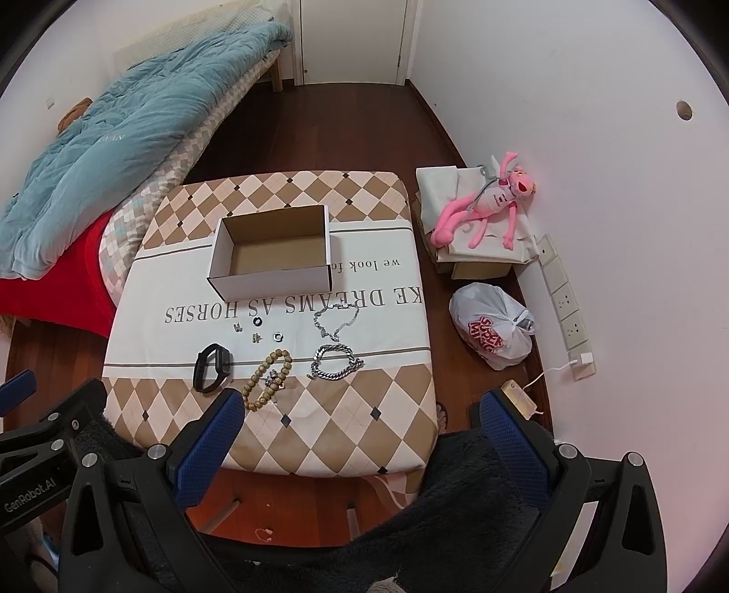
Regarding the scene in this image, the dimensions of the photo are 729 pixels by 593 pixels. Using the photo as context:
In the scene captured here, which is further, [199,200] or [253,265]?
[199,200]

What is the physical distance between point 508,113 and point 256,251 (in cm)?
100.9

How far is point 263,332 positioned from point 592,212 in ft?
2.63

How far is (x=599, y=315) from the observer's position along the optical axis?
1.742ft

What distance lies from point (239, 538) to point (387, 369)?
0.75 meters

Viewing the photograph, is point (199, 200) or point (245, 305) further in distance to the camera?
point (199, 200)

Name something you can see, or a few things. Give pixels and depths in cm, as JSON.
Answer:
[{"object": "whole plastic bag", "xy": [495, 326], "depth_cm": 72.3}]

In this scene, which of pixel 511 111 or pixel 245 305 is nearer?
pixel 245 305

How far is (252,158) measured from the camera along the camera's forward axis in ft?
4.19

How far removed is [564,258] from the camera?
0.65 metres

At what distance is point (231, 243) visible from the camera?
45.2 centimetres

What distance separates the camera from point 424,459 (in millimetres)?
339

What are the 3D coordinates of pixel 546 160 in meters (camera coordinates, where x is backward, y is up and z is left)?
(-0.636, 0.462, -0.570)

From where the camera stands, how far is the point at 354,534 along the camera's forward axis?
18.73 inches

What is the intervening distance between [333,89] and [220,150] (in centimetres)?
110.8

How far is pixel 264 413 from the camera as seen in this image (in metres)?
0.35

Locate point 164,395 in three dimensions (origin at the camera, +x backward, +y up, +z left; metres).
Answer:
(-0.345, -0.133, 0.309)

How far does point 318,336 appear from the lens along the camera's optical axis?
406 mm
